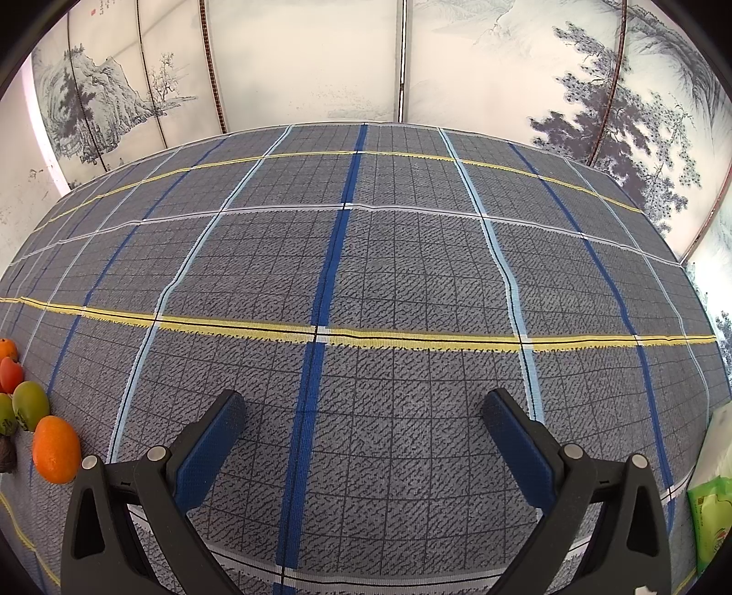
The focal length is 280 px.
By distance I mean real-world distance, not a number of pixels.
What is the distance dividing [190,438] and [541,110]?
0.757m

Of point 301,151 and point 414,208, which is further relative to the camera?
point 301,151

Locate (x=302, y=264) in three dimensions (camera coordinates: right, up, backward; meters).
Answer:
(-0.037, 0.028, -0.168)

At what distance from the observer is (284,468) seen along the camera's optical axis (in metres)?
0.100

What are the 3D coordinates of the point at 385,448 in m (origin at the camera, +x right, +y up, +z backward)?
(0.009, -0.057, -0.106)

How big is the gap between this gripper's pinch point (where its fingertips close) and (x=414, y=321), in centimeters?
4.2

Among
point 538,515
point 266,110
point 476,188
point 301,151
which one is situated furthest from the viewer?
point 266,110

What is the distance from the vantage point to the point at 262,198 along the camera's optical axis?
21.6 centimetres

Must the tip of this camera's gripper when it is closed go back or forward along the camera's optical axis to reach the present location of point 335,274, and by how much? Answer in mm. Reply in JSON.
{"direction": "forward", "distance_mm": 33}

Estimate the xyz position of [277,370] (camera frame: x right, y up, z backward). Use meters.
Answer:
(-0.041, -0.028, -0.128)

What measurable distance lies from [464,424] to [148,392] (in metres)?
0.163

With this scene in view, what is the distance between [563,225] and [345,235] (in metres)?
0.196

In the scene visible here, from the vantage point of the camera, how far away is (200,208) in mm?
216

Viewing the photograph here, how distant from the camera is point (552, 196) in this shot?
23.0cm

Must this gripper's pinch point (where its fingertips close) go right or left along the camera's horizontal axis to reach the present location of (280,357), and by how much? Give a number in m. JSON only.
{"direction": "left", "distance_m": 0.041}

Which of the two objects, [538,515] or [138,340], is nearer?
[538,515]

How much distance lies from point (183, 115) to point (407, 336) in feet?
3.405

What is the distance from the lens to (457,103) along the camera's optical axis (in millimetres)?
498

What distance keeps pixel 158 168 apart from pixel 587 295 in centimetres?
53.9

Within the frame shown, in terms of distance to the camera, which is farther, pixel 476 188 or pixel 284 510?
pixel 476 188

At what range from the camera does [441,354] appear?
0.131 meters

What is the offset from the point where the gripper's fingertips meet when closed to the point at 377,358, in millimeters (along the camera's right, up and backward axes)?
(5, 14, -2)

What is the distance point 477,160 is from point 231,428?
325 millimetres

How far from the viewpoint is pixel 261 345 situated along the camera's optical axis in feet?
0.443

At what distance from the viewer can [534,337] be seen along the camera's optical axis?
135 mm

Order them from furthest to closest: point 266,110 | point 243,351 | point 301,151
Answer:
point 266,110 > point 301,151 > point 243,351

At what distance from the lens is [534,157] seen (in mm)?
293
